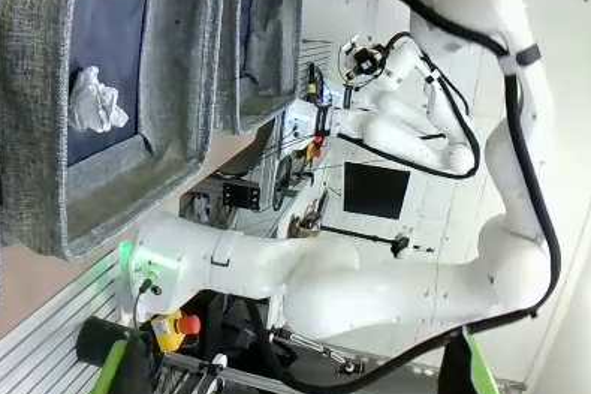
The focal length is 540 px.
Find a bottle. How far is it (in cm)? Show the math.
Location: (171, 327)
Edge pixels: (156, 337), (199, 323)
Apparent span = √((199 − 156)² + (337 − 323)²) = 45 px
Actual span ≈ 9.1 cm
Distance = focal length × actual span ÷ apparent span = 540 × 9.1 ÷ 45 = 109.2 cm
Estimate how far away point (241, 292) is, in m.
0.936
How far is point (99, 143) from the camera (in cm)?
51.1
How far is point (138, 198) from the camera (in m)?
0.500
